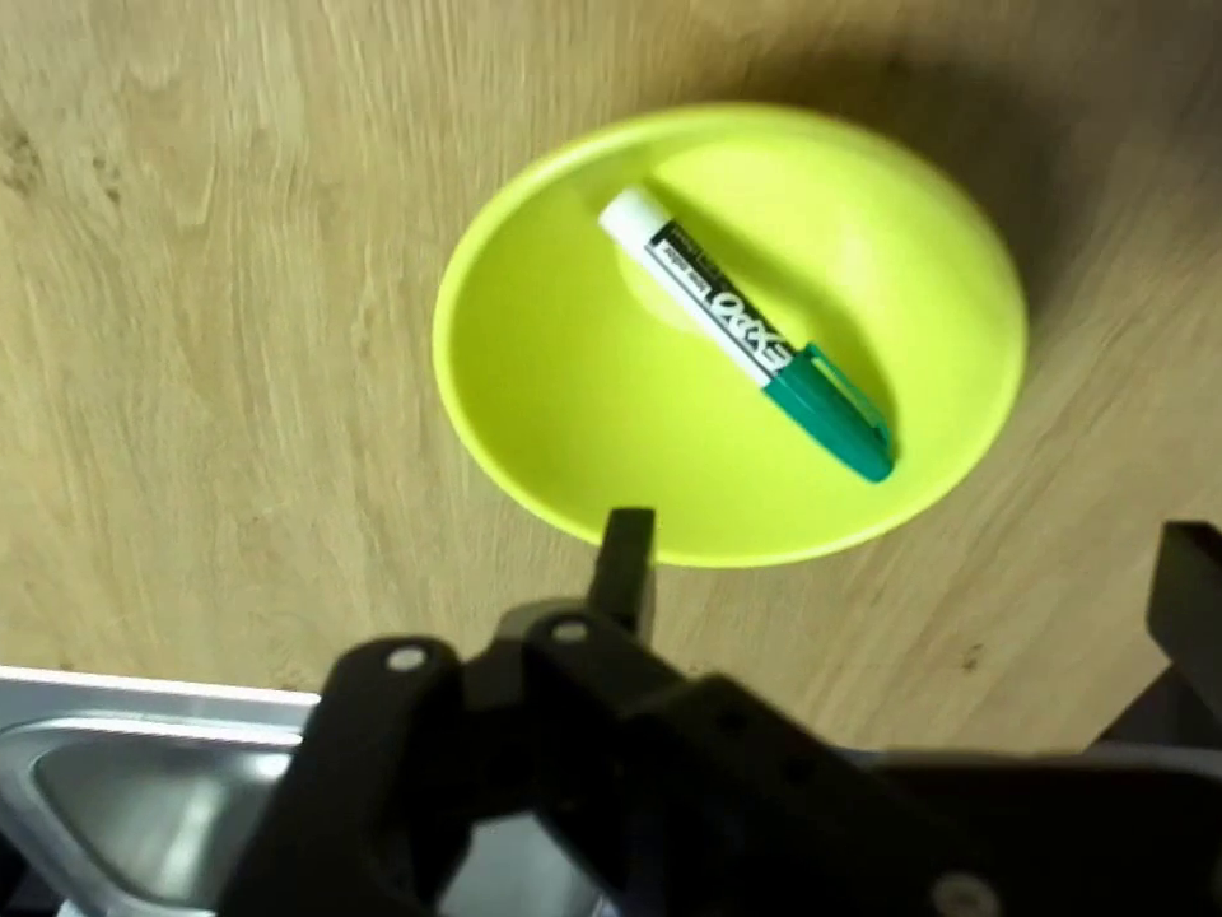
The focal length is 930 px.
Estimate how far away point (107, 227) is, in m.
0.325
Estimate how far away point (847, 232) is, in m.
0.314
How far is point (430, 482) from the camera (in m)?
0.419
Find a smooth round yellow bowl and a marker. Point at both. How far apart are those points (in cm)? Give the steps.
Smooth round yellow bowl: pixel (610, 415), depth ≈ 32.7 cm
Marker: pixel (791, 373), depth ≈ 31.2 cm
Offset across the image ≈ 6.3 cm
Depth offset = 32.7 - 31.2 = 1.5 cm
Distance = sqrt(offset across the image^2 + depth offset^2) = sqrt(6.3^2 + 1.5^2) = 6.5 cm
